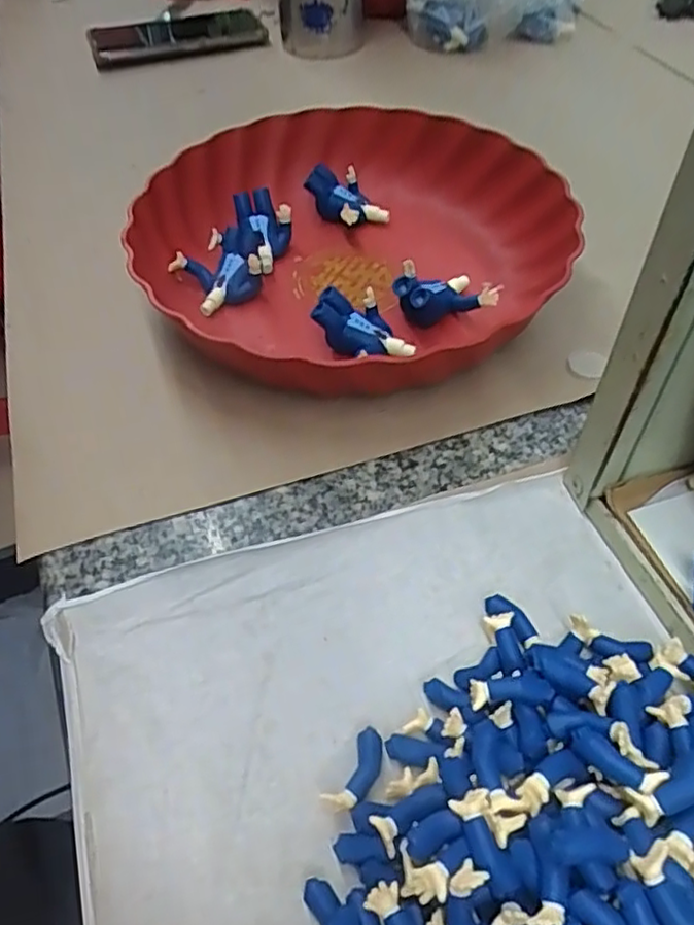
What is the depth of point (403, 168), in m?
0.37
